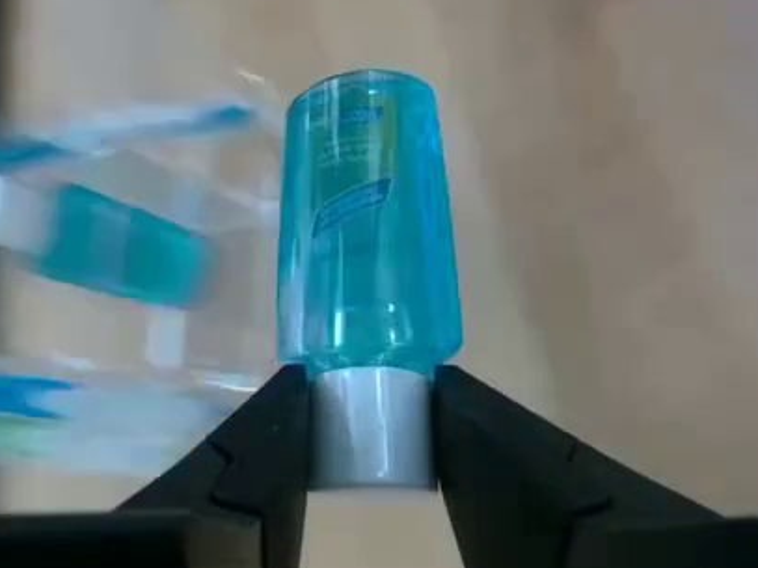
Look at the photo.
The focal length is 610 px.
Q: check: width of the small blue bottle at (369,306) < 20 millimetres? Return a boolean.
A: false
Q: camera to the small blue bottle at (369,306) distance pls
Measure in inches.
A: The depth is 3.9 inches.
